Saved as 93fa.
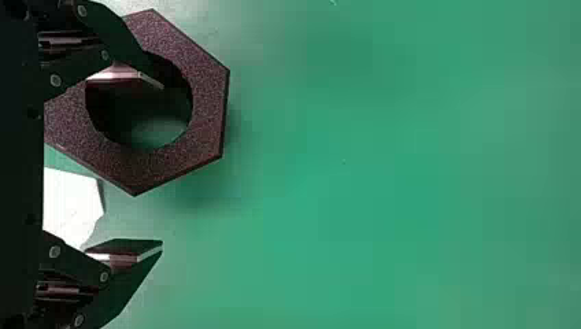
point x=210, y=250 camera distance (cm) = 27.9
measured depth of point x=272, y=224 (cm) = 28.8
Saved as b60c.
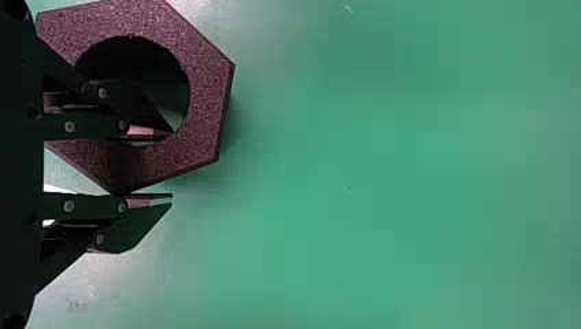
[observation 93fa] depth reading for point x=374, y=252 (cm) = 30.8
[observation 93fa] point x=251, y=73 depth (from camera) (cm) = 28.1
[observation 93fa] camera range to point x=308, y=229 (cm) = 29.5
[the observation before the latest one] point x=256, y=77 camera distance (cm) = 28.2
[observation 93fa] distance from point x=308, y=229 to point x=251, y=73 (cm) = 16.2
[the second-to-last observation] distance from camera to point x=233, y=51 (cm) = 27.8
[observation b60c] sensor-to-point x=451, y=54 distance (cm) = 32.0
